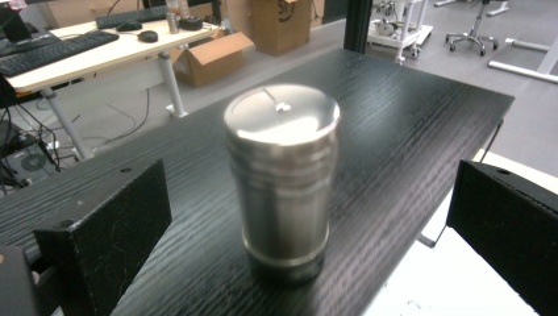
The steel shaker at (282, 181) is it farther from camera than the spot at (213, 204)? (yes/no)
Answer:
no
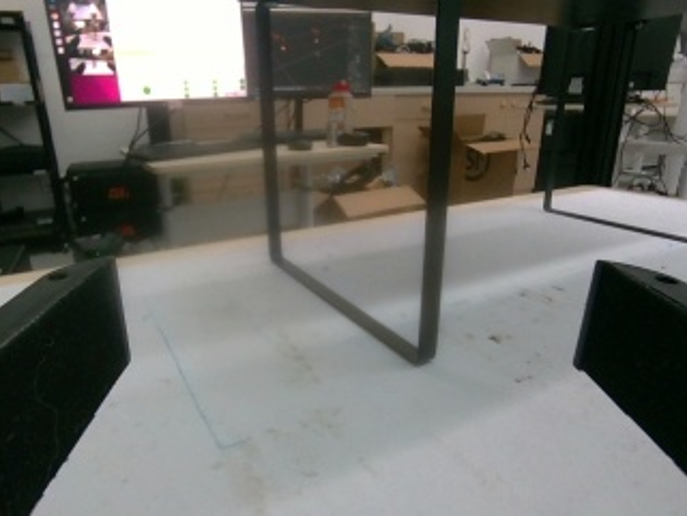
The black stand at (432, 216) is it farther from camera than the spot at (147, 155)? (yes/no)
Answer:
no
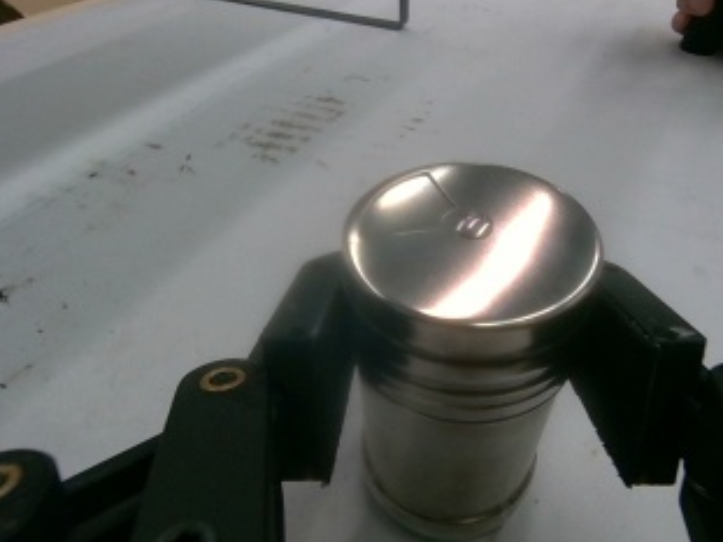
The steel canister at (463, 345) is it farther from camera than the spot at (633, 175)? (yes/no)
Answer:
no
